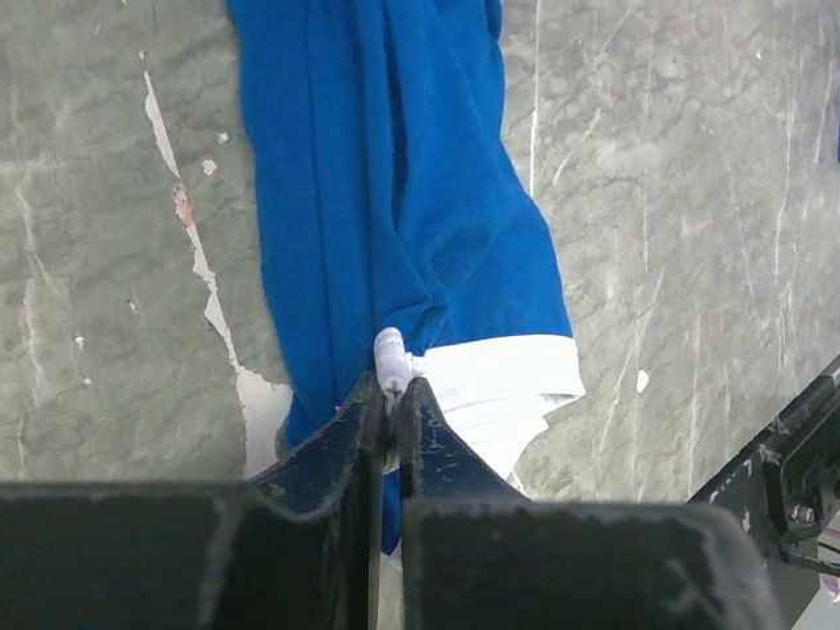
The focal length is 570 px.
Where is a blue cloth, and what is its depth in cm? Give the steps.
Location: (406, 239)
Endpoints: (258, 223), (521, 185)
Apparent size = √((521 - 258)² + (223 - 185)²) = 266 px
True size ≈ 7.9 cm
Distance = focal length × true size / apparent size = 570 × 7.9 / 266 = 16.9 cm
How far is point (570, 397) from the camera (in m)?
0.183
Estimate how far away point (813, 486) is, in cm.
35.0
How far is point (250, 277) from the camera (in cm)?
15.1
